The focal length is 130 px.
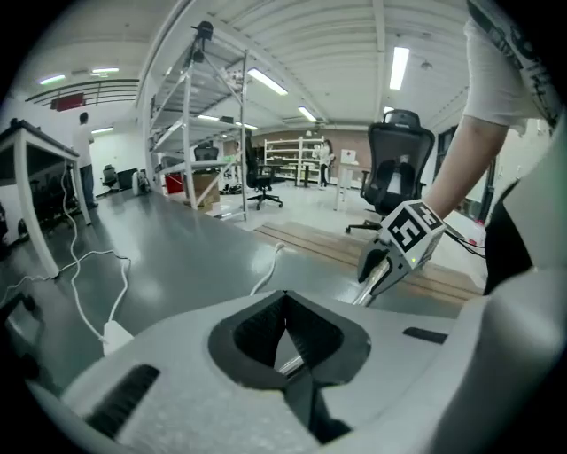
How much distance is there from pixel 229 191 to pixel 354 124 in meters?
5.34

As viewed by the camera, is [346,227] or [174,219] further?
[346,227]

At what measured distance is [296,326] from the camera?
0.11m

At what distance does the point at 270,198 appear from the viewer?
2.13 meters

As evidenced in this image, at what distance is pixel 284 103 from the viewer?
11.692 feet

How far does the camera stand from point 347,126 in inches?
167.97

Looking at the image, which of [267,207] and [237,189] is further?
[237,189]

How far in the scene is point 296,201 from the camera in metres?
2.53

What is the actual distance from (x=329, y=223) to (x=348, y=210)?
0.83m

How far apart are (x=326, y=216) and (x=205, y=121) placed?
178.0 centimetres

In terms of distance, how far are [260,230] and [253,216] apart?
2.825 feet

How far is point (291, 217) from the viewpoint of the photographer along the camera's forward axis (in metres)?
1.75

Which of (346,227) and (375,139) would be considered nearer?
(375,139)

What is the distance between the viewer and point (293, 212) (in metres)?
1.96

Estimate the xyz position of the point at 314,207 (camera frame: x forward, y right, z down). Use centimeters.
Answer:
(222.1, 51.7, -29.6)

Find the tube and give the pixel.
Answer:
(291, 363)

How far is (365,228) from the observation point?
1.26 metres

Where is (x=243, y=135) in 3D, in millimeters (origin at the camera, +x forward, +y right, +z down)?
(1158, -402, -901)
